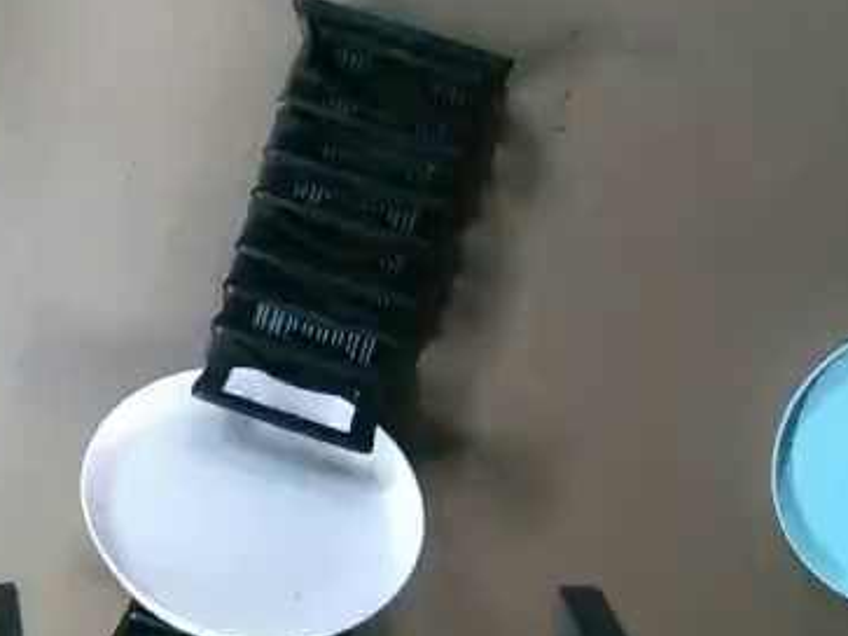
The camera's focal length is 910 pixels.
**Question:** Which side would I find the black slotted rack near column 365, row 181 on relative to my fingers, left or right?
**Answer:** right

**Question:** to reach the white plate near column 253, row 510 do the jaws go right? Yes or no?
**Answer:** no

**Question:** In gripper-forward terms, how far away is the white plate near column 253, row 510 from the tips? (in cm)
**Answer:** about 33.2 cm

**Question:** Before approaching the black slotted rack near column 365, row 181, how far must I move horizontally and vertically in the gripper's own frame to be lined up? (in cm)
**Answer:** right: 1.9 cm, then up: 6.7 cm

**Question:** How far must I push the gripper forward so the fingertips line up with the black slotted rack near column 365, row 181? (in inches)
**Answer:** about 14.5 in

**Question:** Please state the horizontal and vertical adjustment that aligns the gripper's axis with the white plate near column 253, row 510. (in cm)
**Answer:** left: 4.3 cm, then down: 11.3 cm

